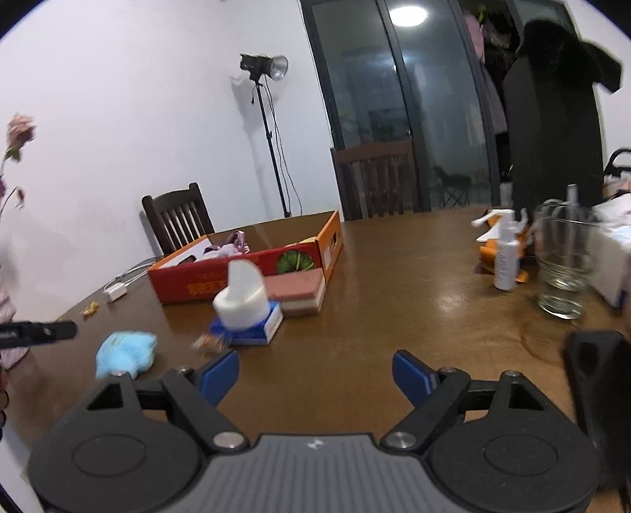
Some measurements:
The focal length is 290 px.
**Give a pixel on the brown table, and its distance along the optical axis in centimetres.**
394,284, 38 cm

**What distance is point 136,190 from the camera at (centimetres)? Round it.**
96

